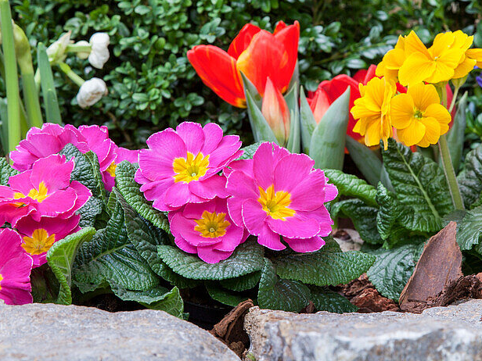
Query: Along whichever side is longest, how long is the piece of bark at <433, 269>?
Result: 2.2 in
Query: How much is the width of the green flower stem at <447, 159>?
Result: 0.2 in
Query: Q: distance between the green flower stem at <447, 159> and the piece of bark at <433, 269>?
Result: 3.2 in
Query: For this image, determine the depth of the piece of bark at <433, 269>.
Result: 20.5 in
